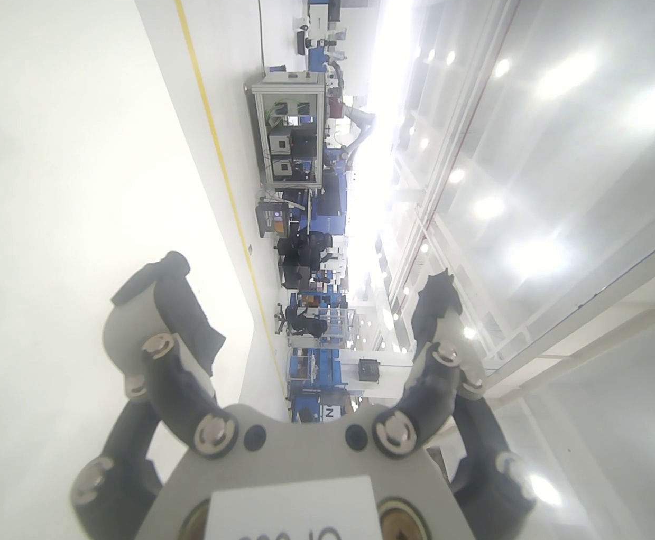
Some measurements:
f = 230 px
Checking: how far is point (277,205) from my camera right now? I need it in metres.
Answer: It's about 3.266 m away.
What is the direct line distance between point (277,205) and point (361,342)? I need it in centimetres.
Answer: My estimate is 637.2 cm.
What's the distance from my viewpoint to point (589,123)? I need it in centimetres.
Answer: It's 369.8 cm away.
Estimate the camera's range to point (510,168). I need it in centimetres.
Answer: It's 497.0 cm away.
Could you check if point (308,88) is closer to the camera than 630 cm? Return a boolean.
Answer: true
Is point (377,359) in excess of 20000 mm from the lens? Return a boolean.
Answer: false
